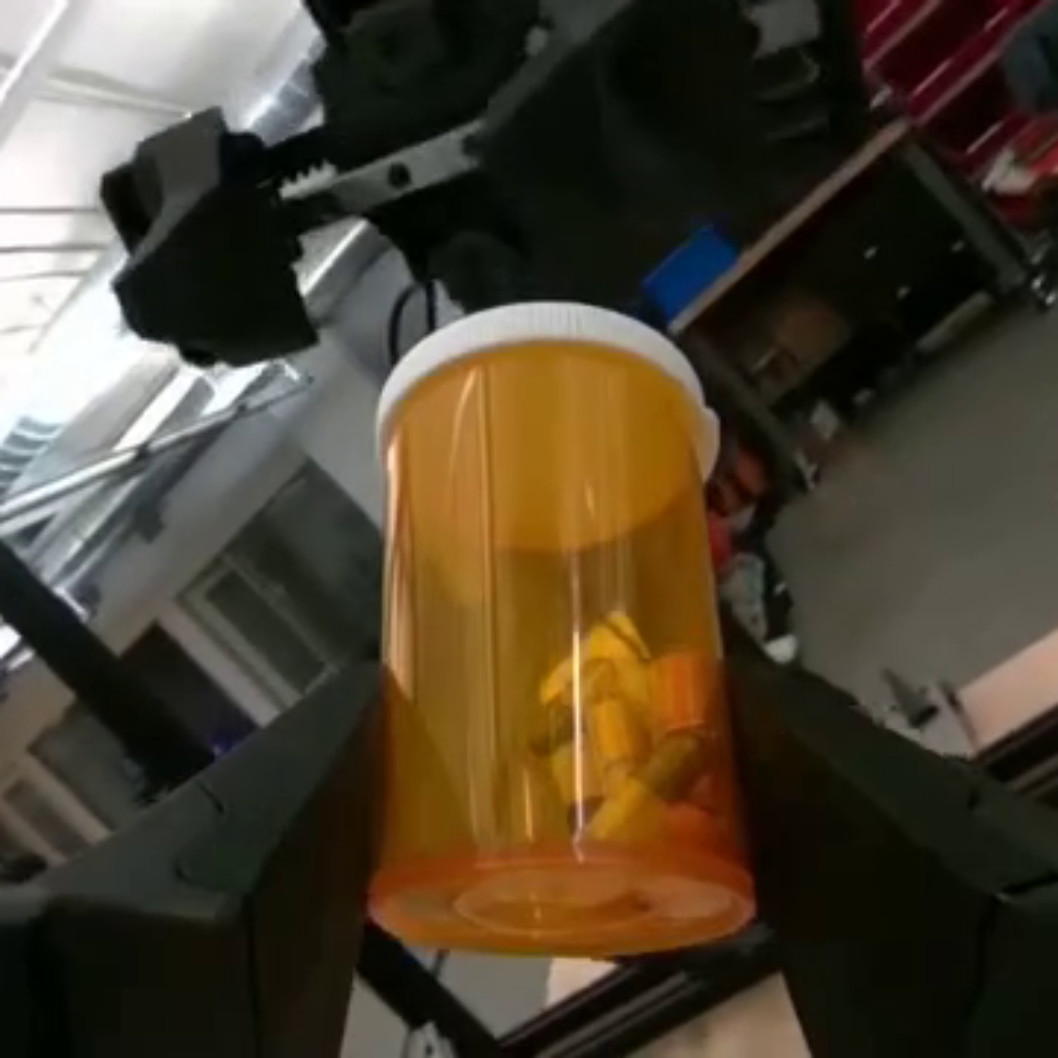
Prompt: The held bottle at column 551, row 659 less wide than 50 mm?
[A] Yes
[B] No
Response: A

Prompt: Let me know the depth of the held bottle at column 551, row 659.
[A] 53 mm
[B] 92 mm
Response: B

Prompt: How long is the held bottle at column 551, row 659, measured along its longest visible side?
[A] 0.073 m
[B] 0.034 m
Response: A

